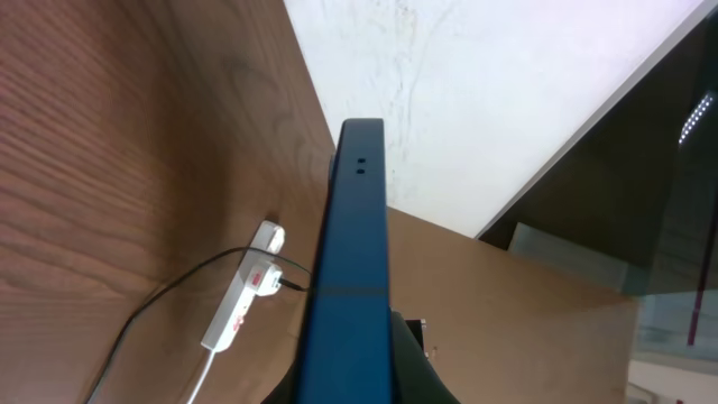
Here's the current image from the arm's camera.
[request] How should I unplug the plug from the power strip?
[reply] Switch it off if you can, then grip the plug itself and pull it straight out without tugging the cord.
[request] What's the depth of the spot near column 241, row 311 in this frame? Use inches.
[reply] Roughly 22 inches.
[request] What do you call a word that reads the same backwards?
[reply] A palindrome
[request] How far away does the point at column 211, row 52 sit from the point where this was shot? Use inches.
[reply] Roughly 13 inches.
[request] The point at column 127, row 80 and the point at column 103, row 326: how much farther off is the second one? Use inches.
[reply] Roughly 3 inches.
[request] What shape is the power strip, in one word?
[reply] Rectangular
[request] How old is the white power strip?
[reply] I can't tell its age from the photo.
